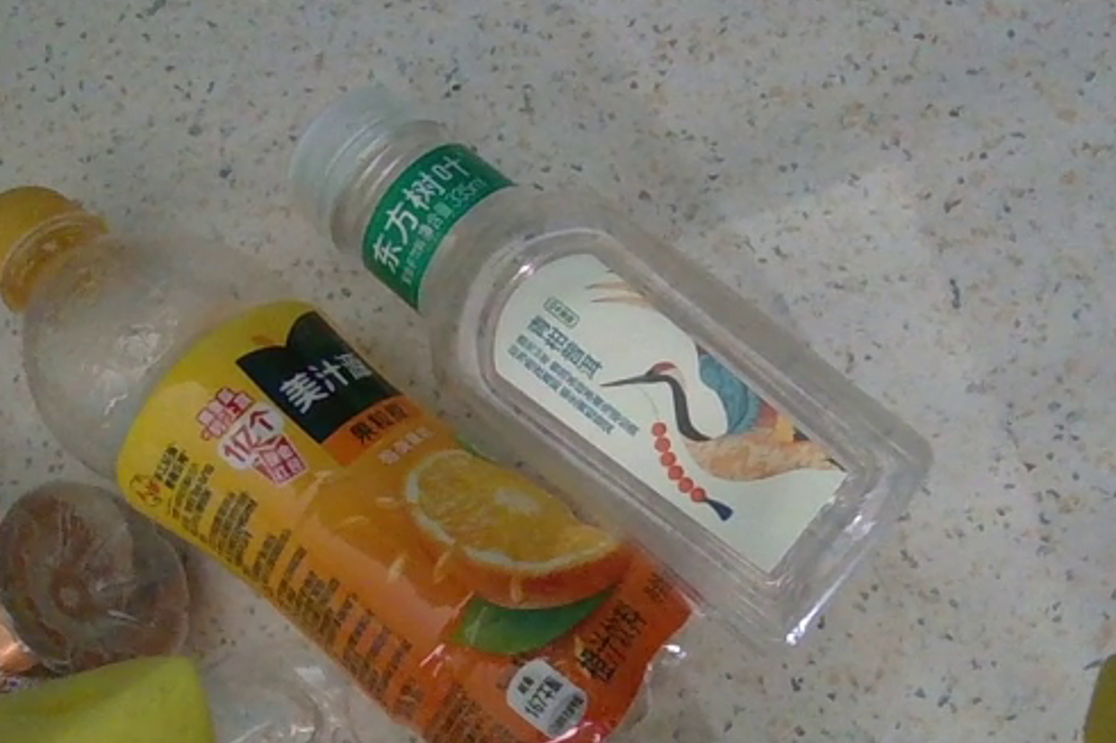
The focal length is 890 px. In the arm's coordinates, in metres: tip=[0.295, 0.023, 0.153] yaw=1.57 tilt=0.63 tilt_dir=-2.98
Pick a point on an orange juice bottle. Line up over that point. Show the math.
Orange juice bottle: pixel (503, 623)
Going straight down, the gripper lands at: (695, 609)
Offset right in the image ≈ -0.038 m
Offset up in the image ≈ -0.002 m
Image right, in the arm's axes = (cos(yaw), sin(yaw)) = (cos(1.57), sin(1.57)) = (0.001, 1.000)
Image up, in the arm's axes = (-sin(yaw), cos(yaw)) = (-1.000, 0.001)
Move = offset right × image right + offset up × image up = -0.038 × (0.001, 1.000) + (-0.002) × (-1.000, 0.001) = (0.002, -0.038) m
New position = tip + move = (0.295, 0.023) + (0.002, -0.038) = (0.297, -0.015) m
Length of the move = √(0.002² + (-0.038)²) = 0.038 m
Already lined up (within 0.02 m)? 0.038 ≥ 0.02, so no
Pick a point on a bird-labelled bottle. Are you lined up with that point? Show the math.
Bird-labelled bottle: pixel (598, 360)
Going straight down, the gripper lands at: (695, 609)
Offset right in the image ≈ -0.018 m
Offset up in the image ≈ 0.051 m
Image right, in the arm's axes = (cos(yaw), sin(yaw)) = (cos(1.57), sin(1.57)) = (0.001, 1.000)
Image up, in the arm's axes = (-sin(yaw), cos(yaw)) = (-1.000, 0.001)
Move = offset right × image right + offset up × image up = -0.018 × (0.001, 1.000) + 0.051 × (-1.000, 0.001) = (-0.051, -0.018) m
New position = tip + move = (0.295, 0.023) + (-0.051, -0.018) = (0.244, 0.005) m
Length of the move = √((-0.051)² + (-0.018)²) = 0.054 m
Lined up (within 0.02 m)? 0.054 ≥ 0.02, so no
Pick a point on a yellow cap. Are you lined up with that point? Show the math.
Yellow cap: pixel (7, 230)
Going straight down, the gripper lands at: (695, 609)
Offset right in the image ≈ -0.169 m
Offset up in the image ≈ 0.090 m
Image right, in the arm's axes = (cos(yaw), sin(yaw)) = (cos(1.57), sin(1.57)) = (0.001, 1.000)
Image up, in the arm's axes = (-sin(yaw), cos(yaw)) = (-1.000, 0.001)
Move = offset right × image right + offset up × image up = -0.169 × (0.001, 1.000) + 0.090 × (-1.000, 0.001) = (-0.090, -0.169) m
New position = tip + move = (0.295, 0.023) + (-0.090, -0.169) = (0.205, -0.146) m
Length of the move = √((-0.090)² + (-0.169)²) = 0.191 m
Lined up (within 0.02 m)? 0.191 ≥ 0.02, so no
